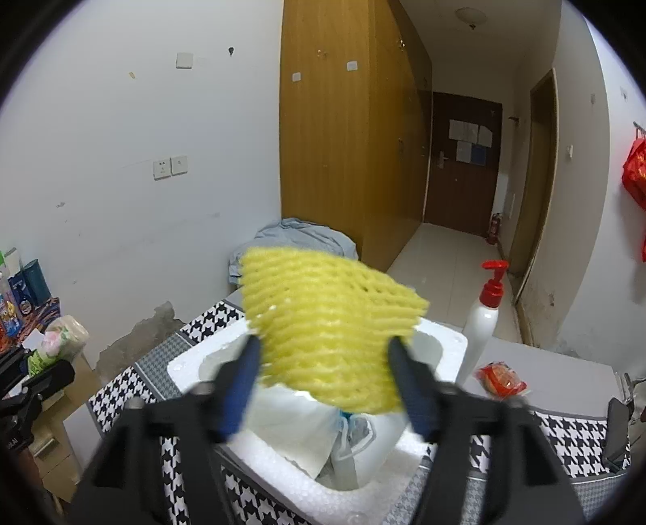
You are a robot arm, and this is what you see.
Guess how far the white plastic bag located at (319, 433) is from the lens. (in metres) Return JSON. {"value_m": 0.2}
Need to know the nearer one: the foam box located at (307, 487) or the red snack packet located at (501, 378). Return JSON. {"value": "foam box"}
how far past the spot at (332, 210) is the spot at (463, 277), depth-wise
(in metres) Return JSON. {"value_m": 0.7}
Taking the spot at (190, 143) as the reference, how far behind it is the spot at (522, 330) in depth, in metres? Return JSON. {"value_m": 0.4}
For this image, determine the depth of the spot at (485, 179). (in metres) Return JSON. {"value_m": 2.8}
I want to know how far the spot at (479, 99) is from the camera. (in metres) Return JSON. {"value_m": 2.4}
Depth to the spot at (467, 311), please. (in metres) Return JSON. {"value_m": 1.6}
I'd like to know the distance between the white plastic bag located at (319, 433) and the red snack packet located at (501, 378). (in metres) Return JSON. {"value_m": 0.3}
